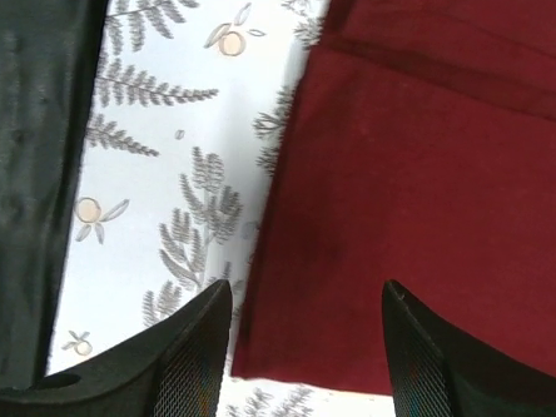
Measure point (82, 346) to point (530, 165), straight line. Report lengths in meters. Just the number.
0.173

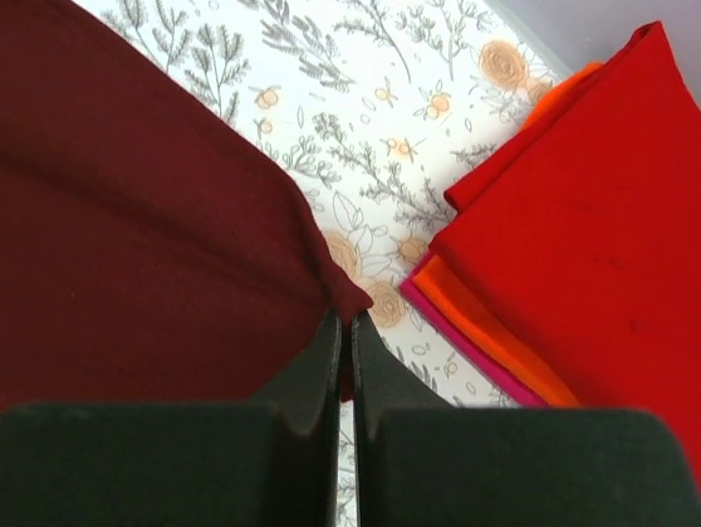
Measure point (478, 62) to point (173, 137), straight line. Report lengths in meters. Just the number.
0.221

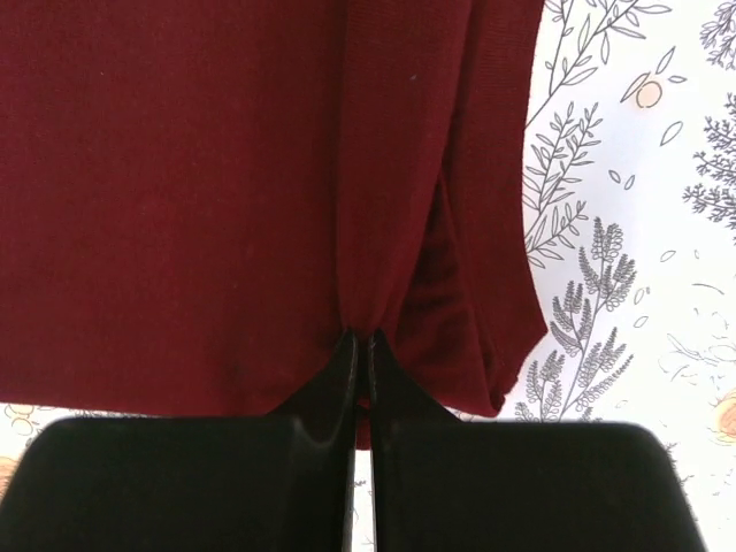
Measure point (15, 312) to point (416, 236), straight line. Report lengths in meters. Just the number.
0.136

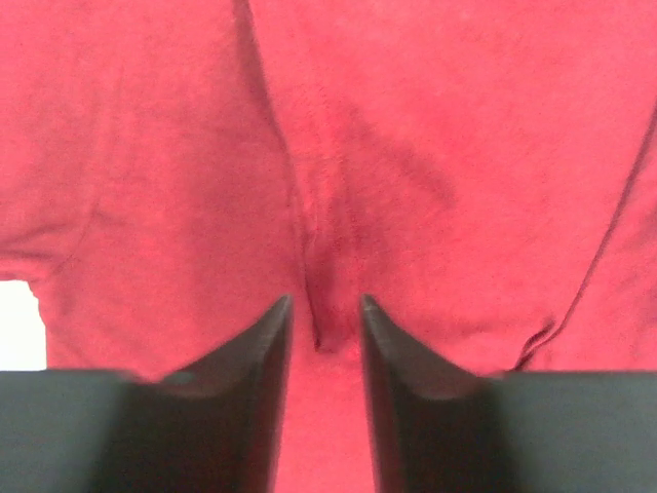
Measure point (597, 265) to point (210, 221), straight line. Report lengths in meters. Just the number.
0.178

